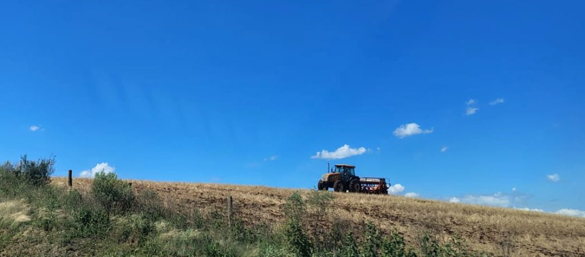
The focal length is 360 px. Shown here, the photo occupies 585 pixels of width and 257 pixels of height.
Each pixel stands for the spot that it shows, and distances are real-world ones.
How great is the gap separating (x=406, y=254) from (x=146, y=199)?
969cm

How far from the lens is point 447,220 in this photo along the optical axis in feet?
61.7

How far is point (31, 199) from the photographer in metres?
12.8

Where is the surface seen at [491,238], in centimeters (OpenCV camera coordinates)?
(813, 447, 1456)

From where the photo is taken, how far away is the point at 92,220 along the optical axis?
10312 mm

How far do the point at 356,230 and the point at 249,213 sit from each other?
612 cm

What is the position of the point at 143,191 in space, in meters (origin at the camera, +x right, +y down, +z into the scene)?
(-6.05, 2.55, 14.50)

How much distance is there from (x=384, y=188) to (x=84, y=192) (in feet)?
90.4

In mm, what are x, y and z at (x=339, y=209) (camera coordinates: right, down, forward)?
(2518, 4314, 18938)

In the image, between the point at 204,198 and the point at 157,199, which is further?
the point at 204,198

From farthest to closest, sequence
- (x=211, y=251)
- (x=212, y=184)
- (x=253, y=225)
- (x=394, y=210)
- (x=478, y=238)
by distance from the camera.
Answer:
(x=212, y=184)
(x=394, y=210)
(x=478, y=238)
(x=253, y=225)
(x=211, y=251)

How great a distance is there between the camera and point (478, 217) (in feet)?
68.6

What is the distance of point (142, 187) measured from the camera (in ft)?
72.6

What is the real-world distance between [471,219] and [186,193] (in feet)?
55.2

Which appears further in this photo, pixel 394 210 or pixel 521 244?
pixel 394 210

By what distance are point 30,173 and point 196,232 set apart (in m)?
12.5

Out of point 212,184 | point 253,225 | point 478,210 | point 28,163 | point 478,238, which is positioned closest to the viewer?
point 253,225

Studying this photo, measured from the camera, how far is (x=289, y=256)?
8211 millimetres

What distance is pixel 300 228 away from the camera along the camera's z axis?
347 inches

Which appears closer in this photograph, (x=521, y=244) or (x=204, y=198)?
(x=521, y=244)

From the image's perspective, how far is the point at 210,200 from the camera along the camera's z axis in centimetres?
1925

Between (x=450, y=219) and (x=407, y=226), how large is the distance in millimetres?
5582

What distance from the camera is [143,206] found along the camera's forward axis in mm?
12695
